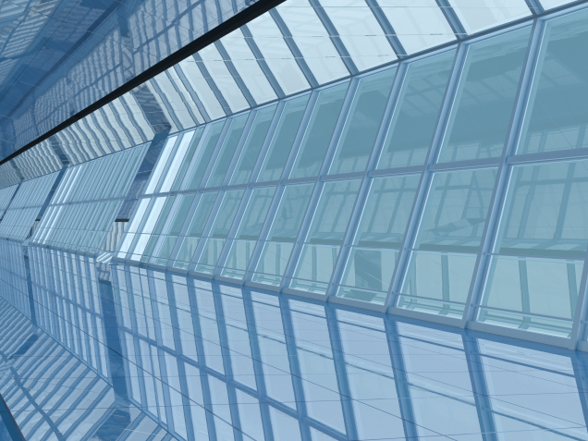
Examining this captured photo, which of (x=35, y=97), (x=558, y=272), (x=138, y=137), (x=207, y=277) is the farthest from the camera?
(x=558, y=272)

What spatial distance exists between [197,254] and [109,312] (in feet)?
38.6

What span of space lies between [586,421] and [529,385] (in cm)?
124

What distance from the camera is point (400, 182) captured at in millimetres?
41223

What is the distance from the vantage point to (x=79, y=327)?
27.8 feet

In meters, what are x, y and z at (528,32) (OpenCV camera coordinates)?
(15.23, -11.71, 49.16)

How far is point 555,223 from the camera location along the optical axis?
1902 inches

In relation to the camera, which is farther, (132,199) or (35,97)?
(132,199)

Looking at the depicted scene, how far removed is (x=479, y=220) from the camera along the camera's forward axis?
147 ft

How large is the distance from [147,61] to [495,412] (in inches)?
366

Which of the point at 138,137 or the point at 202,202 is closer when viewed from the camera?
the point at 138,137

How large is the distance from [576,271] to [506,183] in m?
40.4

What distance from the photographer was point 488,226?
36.2ft

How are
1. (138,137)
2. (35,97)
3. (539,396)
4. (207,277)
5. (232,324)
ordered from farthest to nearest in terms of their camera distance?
(138,137) → (207,277) → (35,97) → (232,324) → (539,396)

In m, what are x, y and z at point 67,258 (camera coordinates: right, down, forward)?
(-7.49, 1.06, 28.25)

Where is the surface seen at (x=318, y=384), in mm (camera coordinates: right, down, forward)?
(182, 1063, 5946)

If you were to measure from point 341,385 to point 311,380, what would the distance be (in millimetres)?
243

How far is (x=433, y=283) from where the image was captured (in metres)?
42.2

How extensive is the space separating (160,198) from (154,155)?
57.5 inches

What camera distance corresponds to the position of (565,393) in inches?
241

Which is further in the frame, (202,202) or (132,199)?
(202,202)

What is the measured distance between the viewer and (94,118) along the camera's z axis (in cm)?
2081

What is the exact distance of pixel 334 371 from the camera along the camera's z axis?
6.57 metres
